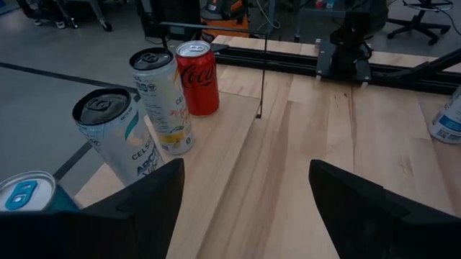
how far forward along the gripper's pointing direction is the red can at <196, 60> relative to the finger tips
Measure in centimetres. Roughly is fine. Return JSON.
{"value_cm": 27}
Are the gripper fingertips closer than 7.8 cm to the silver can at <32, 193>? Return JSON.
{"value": false}
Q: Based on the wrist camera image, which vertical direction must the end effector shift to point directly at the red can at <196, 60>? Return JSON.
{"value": "up"}
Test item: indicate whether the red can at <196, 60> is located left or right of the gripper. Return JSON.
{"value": "left"}
